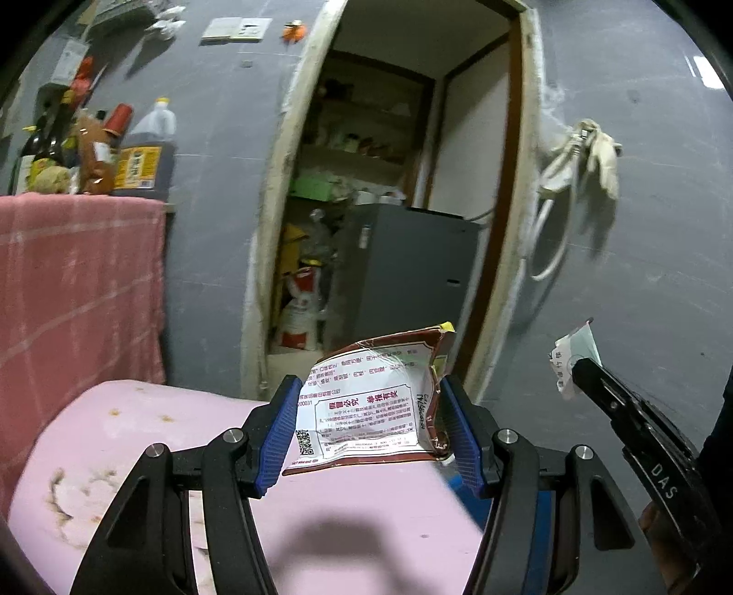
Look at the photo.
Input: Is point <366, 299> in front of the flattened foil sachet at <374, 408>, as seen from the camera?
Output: no
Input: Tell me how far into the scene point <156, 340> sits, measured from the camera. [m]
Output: Estimated at 0.470 metres.
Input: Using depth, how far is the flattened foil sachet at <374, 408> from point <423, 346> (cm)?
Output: ~3.0 centimetres
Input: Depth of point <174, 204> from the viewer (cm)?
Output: About 49.5 centimetres from the camera.
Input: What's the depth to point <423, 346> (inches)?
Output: The depth is 4.0 inches.
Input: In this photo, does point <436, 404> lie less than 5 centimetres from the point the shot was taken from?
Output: no
